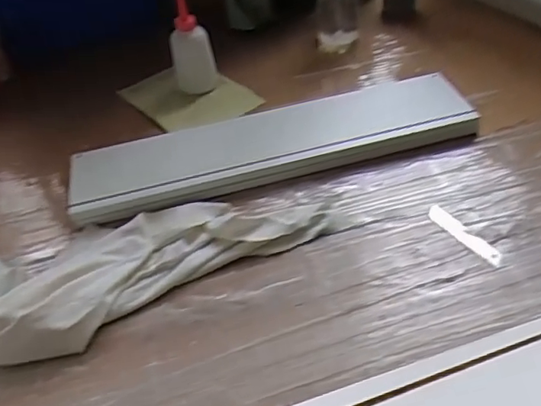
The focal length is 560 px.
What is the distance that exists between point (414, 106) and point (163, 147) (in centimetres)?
34.5

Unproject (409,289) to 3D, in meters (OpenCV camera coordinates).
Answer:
(0.141, 0.088, 0.562)

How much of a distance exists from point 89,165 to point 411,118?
0.429 m

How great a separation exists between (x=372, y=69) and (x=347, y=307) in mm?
470

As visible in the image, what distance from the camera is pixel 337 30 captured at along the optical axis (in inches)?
37.34

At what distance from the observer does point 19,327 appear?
0.531 metres

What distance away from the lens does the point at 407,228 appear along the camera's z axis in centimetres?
62.4

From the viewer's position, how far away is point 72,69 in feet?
2.897

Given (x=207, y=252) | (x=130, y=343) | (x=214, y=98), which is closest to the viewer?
(x=130, y=343)

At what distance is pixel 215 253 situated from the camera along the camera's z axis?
2.012ft

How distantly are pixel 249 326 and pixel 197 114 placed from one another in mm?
398

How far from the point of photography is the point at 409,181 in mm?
687

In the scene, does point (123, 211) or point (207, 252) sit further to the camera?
point (123, 211)

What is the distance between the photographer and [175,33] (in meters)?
0.833

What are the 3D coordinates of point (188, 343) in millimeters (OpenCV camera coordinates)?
(-80, 136, 539)

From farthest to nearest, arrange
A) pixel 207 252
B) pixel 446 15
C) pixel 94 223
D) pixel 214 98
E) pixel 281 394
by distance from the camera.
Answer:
1. pixel 446 15
2. pixel 214 98
3. pixel 94 223
4. pixel 207 252
5. pixel 281 394

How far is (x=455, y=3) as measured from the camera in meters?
1.012

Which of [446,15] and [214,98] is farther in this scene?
[446,15]

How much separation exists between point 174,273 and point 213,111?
12.72 inches

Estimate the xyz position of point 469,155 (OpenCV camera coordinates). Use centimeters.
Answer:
(25.5, -6.1, 71.1)

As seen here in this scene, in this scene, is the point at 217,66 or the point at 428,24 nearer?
the point at 217,66

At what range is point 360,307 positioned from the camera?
0.552m

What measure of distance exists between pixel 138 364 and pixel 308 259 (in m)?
0.202
